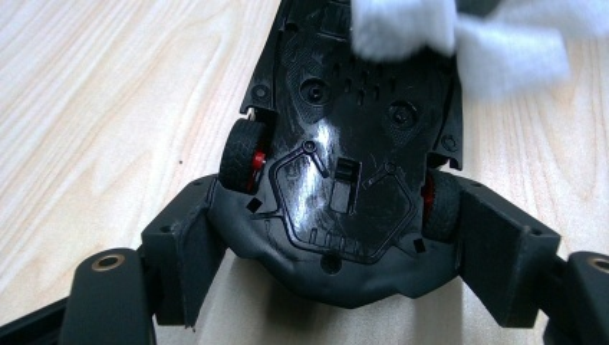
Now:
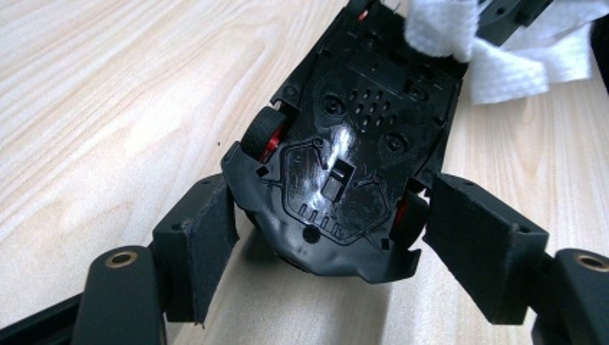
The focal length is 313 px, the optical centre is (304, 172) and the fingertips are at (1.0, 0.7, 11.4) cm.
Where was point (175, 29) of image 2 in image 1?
[129, 48]
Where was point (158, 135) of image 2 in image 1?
[120, 168]
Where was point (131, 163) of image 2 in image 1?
[98, 203]
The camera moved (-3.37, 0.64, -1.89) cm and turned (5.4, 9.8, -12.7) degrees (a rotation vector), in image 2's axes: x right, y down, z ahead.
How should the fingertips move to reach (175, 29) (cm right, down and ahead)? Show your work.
Match in image 1: (129, 48)
Lens distortion: small
With the camera's turn undone = (129, 48) rotated by (-5.4, -9.8, 12.7) degrees = (93, 26)
Parallax in x = 93 - 175 = -82 px
Pixels from centre = 93 - 304 = -211 px
Depth = (focal length * move right - pixels from centre * move ahead) / parallax = (313 * (-3.37) - (-211) * (-1.89)) / (-82) = (-1054.81 - 398.79) / (-82) = -1453.6 / (-82) = 17.7 cm
Right of the camera ≈ -7.4 cm
Down from the camera ≈ -8.2 cm
From the fingertips = (right, down, depth) - fingertips = (-7.4, -8.2, 17.7) - (1.0, 0.7, 11.4) = (-8.4, -8.9, 6.3) cm
Would closing now pinch that exact spot? no
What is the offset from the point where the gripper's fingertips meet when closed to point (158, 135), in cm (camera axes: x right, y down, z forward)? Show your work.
Match in image 1: (120, 168)
Lens distortion: small
With the camera's turn undone = (120, 168) rotated by (-5.4, -9.8, 12.7) degrees = (43, 147)
Parallax in x = 43 - 158 = -115 px
Pixels from centre = 43 - 304 = -261 px
Depth = (focal length * move right - pixels from centre * move ahead) / parallax = (313 * (-3.37) - (-261) * (-1.89)) / (-115) = (-1054.81 - 493.29) / (-115) = -1548.1 / (-115) = 13.5 cm
Right of the camera = (x - centre x) * depth / focal length = (158 - 304) * 13.5 / 313 = -6.3 cm
Down from the camera = (y - centre y) * depth / focal length = (135 - 172) * 13.5 / 313 = -1.6 cm
From the fingertips = (right, down, depth) - fingertips = (-6.3, -1.6, 13.5) - (1.0, 0.7, 11.4) = (-7.3, -2.3, 2.1) cm
Would closing now pinch that exact spot? no
